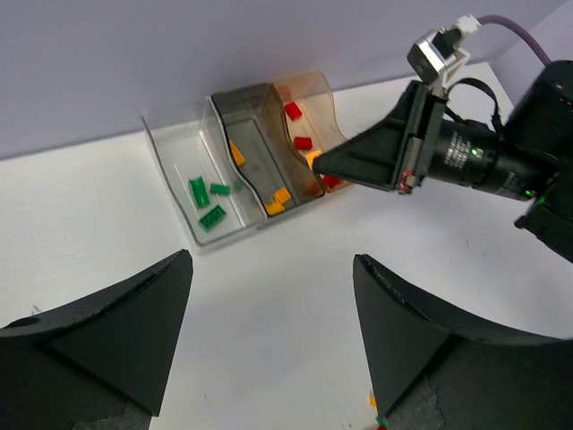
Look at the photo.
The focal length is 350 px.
Please compare pixel 435,385 and pixel 163,232 and say which is nearer to the camera.

pixel 435,385

Camera distance of pixel 220,342 (cm)? Number only.

38.8

Compute the depth of pixel 560,31 in camera coordinates. Measure in cm. Number only.

62.6

I'd like the distance from the camera to pixel 485,151. Measure in cm. Number only.

30.3

Give me the range from the camera to pixel 222,417. Measure in cm. Number only.

36.7

